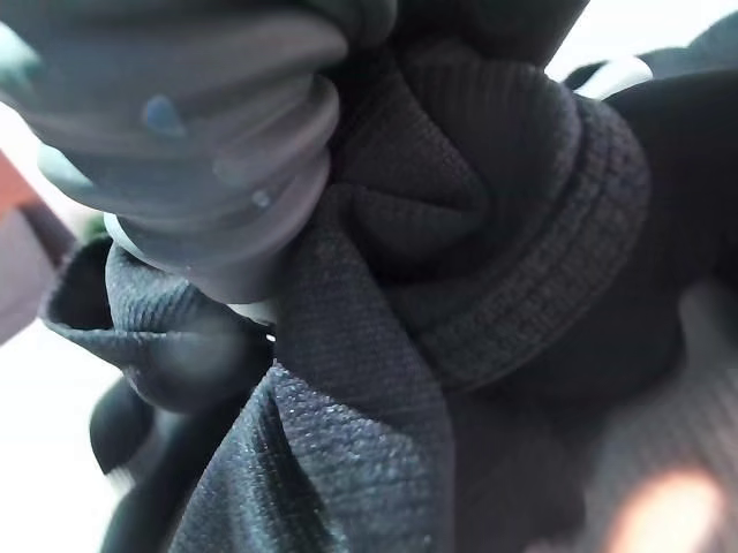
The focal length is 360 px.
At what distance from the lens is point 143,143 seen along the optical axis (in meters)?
0.055

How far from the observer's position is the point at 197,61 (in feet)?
0.155

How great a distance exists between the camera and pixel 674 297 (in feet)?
0.242

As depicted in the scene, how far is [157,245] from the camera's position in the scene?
0.065 meters

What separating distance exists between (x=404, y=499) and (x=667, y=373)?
75 millimetres

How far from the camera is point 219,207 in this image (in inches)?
2.38

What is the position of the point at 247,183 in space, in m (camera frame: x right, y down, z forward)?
(-0.017, -0.017, 0.058)

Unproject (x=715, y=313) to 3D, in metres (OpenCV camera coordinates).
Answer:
(0.081, 0.005, 0.080)

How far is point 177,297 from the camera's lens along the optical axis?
2.96 inches

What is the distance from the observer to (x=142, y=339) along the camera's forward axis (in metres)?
0.074

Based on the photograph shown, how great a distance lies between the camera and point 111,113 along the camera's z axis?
5.3 centimetres

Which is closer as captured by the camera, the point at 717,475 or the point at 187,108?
the point at 187,108

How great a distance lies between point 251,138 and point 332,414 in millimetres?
44

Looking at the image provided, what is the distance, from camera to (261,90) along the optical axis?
5.3 centimetres

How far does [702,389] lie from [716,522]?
0.027 m

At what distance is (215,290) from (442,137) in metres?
0.047

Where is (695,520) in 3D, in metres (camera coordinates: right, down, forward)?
(0.073, 0.048, 0.075)

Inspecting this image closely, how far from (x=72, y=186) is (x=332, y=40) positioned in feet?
0.164

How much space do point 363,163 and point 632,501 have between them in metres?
0.092

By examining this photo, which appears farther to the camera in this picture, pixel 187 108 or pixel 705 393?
pixel 705 393

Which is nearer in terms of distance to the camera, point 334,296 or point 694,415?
point 334,296
